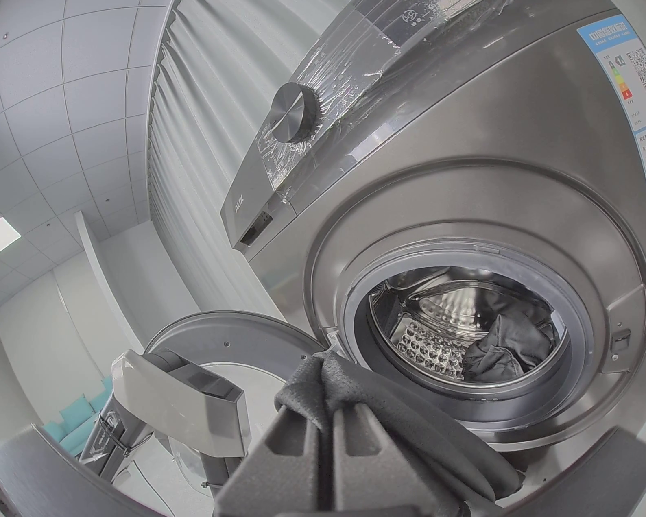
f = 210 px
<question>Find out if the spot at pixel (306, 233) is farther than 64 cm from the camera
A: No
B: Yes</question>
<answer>A</answer>
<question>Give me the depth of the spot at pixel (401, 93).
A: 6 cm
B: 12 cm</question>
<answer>B</answer>
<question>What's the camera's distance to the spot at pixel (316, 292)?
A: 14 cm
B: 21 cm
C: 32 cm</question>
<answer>C</answer>
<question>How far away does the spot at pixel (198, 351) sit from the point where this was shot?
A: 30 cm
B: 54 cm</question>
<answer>A</answer>
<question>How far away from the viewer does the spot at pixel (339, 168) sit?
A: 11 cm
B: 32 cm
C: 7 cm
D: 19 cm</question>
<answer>D</answer>
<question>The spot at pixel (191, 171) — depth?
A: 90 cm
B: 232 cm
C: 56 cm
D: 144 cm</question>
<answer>D</answer>
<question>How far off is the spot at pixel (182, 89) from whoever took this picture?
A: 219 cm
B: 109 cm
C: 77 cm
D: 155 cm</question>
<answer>B</answer>
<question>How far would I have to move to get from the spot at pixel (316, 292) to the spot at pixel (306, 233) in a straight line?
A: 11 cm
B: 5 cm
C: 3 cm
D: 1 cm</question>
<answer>A</answer>
